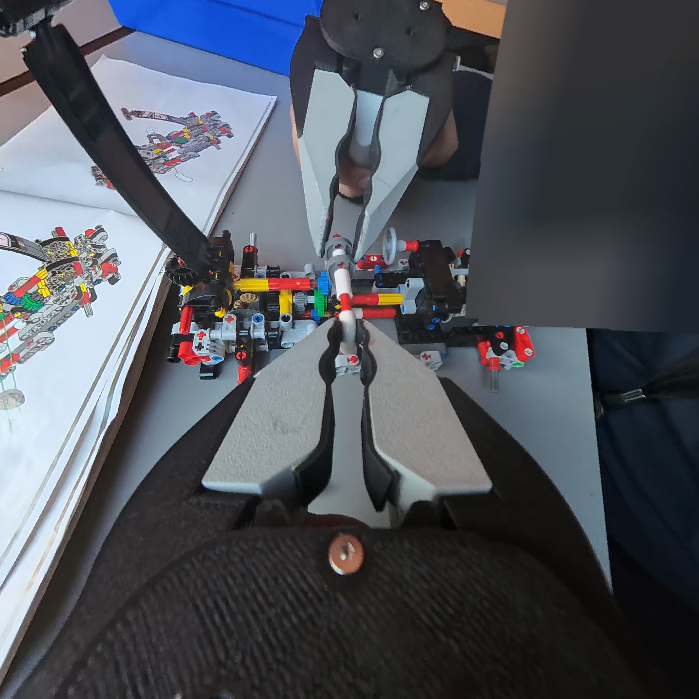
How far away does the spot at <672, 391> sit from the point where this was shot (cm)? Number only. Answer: 21.2
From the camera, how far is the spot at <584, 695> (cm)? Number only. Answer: 3.7
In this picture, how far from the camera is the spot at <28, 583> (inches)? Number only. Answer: 4.6
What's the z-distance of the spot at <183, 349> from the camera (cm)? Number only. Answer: 16.6
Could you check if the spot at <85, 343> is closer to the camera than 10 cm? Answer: No.
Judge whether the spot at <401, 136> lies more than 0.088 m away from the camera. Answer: Yes.
